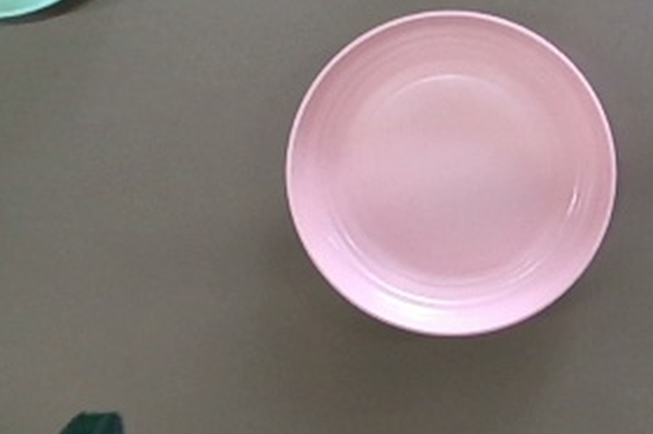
What distance separates the pink plate from the camera?
Somewhere near 566 millimeters.
Edge to edge, how wide is the pink plate?
That'd be about 197 millimeters.
